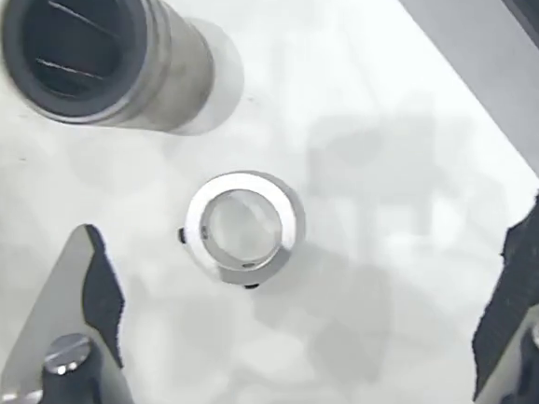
Q1. Tell me whether the cylinder at pixel x=91, y=46 is left or right of the round metal flange at pixel x=248, y=271 in the image.
A1. left

Q2. In the robot's view, is the round metal flange at pixel x=248, y=271 narrower than 1 in?
A2. no

Q3. In the image, should the cylinder at pixel x=91, y=46 move up or down to reach the round metal flange at pixel x=248, y=271?
A3. down

